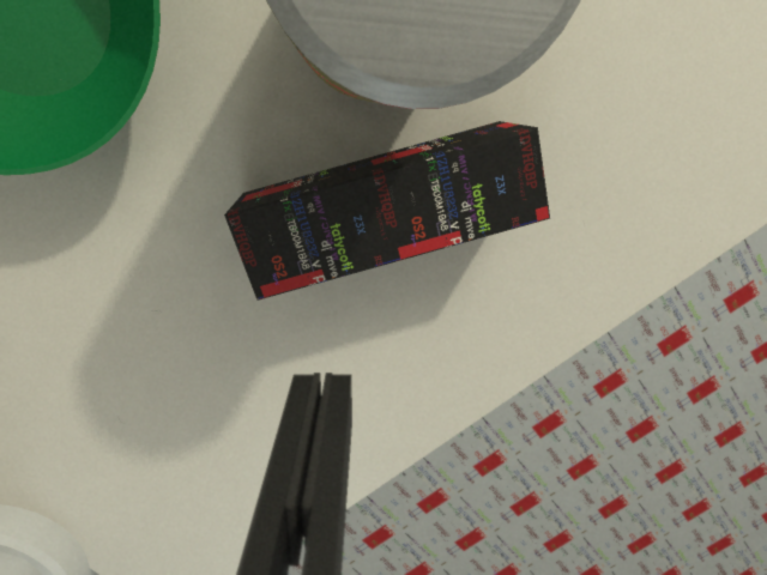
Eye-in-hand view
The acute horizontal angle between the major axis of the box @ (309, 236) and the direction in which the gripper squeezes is 15°.
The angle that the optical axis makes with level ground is 68°.
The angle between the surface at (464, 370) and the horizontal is 0°.
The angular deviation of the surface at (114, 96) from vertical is 44°.
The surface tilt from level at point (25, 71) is 0°.
